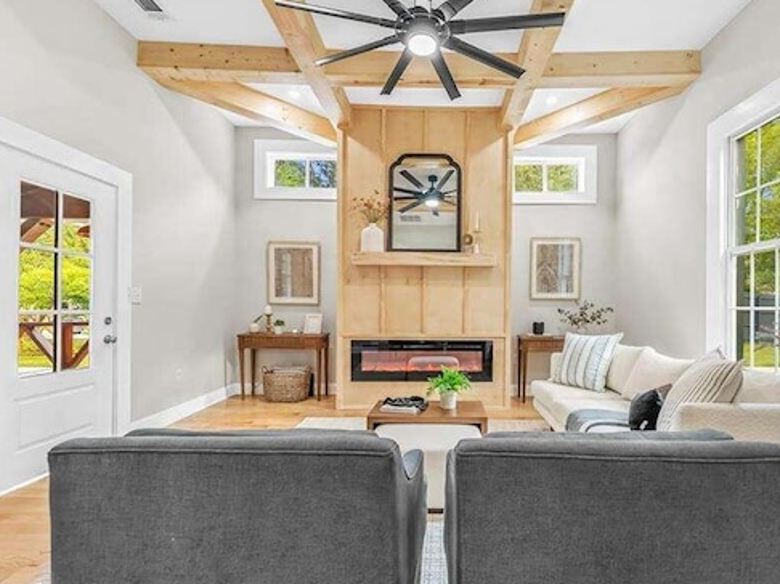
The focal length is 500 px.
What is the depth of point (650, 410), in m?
2.689
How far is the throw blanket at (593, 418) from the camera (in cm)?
306.1
